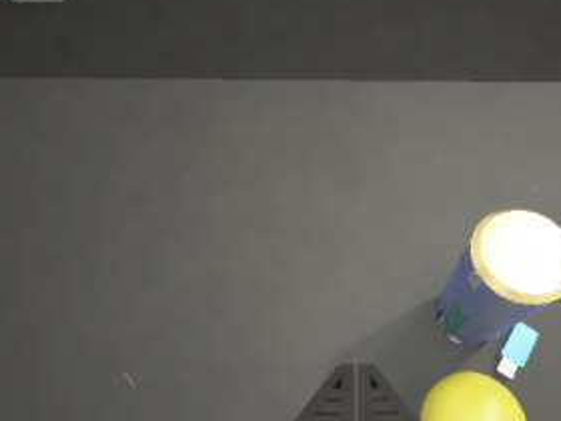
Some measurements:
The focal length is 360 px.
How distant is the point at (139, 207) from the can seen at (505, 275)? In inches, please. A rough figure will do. 14 inches.
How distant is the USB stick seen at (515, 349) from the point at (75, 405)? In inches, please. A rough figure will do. 13 inches.
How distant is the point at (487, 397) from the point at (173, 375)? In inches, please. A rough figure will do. 9 inches.
